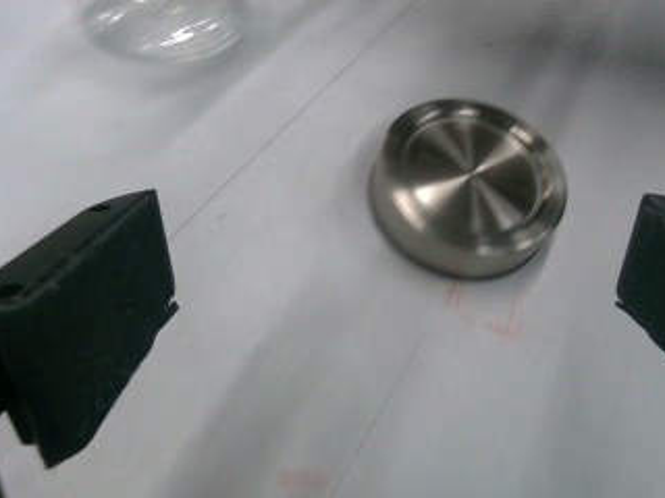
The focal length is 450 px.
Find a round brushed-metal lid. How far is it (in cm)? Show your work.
Pixel: (466, 185)
Edge pixels: (380, 153), (555, 226)
Span in the image = sqrt((555 - 380)^2 + (226 - 153)^2) = 190 px
True span: about 7.0 cm
Distance from the camera = focal length * true span / span in the image = 450 * 7.0 / 190 = 16.6 cm
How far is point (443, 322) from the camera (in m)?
0.16
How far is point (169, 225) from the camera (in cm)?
16.3
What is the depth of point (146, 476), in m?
0.12
